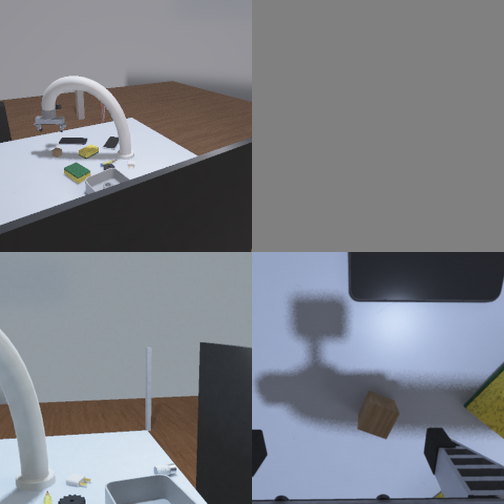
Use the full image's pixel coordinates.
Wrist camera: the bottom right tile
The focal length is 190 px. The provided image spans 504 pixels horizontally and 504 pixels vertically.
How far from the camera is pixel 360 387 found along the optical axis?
23.2 centimetres

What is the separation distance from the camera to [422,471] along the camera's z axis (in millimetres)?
277

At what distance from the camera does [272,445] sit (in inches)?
9.68

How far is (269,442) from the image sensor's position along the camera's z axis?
0.800 feet

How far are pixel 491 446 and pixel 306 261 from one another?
32.9cm

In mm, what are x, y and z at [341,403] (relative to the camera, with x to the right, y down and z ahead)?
(-48, 32, 236)

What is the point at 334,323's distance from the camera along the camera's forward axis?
207mm

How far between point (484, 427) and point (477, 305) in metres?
0.158

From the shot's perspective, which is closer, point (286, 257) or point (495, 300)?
point (286, 257)

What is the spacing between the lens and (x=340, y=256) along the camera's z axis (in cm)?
18.9

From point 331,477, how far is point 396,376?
178mm

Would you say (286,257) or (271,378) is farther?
(271,378)

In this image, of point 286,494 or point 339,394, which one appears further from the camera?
point 286,494

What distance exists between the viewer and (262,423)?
9.25 inches

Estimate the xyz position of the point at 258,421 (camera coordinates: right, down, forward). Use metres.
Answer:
(-0.160, 0.058, 0.234)

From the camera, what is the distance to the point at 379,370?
0.747 ft

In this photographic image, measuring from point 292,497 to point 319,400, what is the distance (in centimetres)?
17.1
